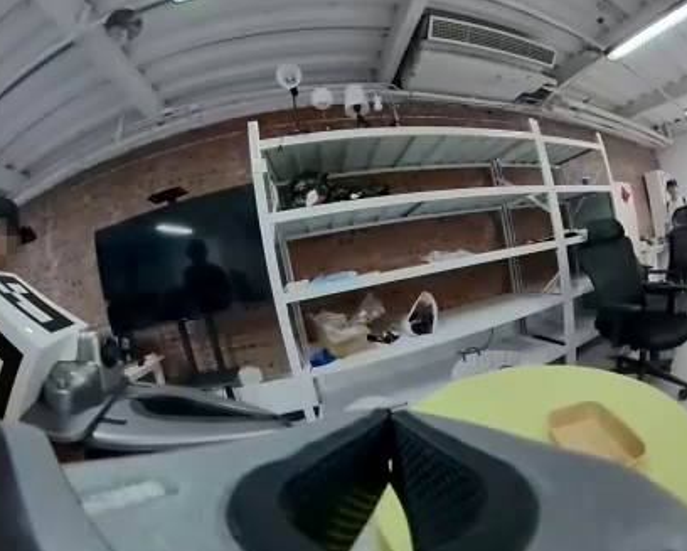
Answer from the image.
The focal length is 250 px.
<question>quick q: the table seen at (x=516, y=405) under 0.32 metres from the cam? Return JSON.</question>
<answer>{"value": false}</answer>
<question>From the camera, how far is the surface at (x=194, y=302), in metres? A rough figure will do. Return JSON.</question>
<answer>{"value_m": 1.5}</answer>
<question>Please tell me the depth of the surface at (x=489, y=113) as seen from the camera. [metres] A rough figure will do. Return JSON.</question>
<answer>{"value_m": 2.1}</answer>
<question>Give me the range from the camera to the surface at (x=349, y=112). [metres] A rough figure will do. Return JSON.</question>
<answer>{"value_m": 1.5}</answer>
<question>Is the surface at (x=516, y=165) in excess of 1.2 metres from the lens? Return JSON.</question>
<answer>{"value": true}</answer>
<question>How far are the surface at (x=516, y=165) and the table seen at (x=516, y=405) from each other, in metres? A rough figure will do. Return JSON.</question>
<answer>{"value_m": 2.6}</answer>
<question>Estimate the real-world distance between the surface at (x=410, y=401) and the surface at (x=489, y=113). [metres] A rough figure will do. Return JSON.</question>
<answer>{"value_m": 2.8}</answer>
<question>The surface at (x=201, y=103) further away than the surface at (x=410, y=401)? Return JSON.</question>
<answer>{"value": true}</answer>
